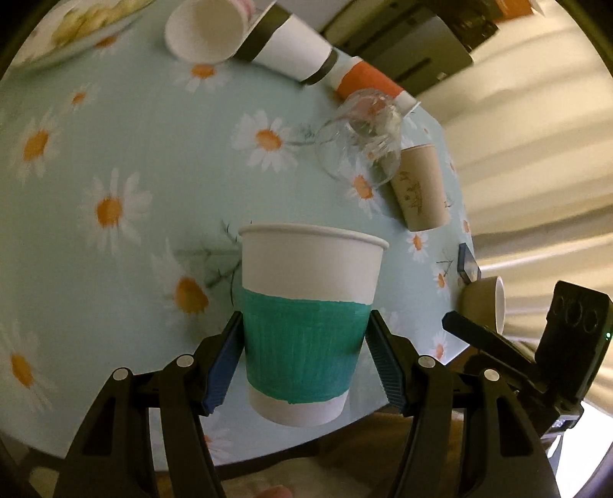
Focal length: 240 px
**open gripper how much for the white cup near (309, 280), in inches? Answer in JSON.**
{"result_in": 2.1}

